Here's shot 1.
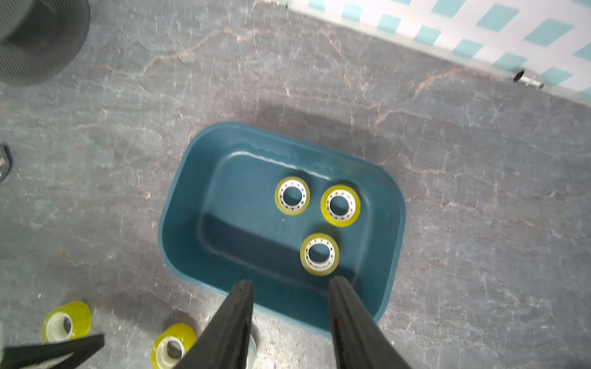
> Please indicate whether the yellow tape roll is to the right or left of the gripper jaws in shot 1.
Left.
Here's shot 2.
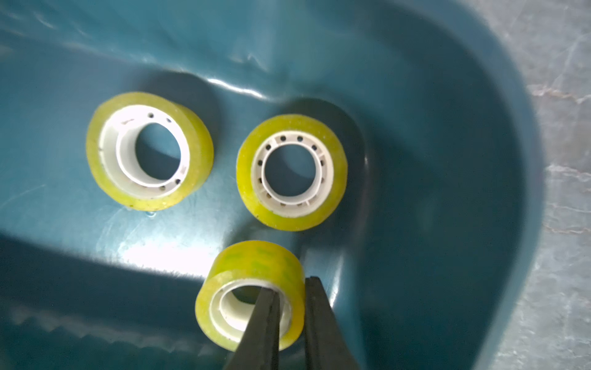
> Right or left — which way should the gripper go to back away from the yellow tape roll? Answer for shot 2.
Right.
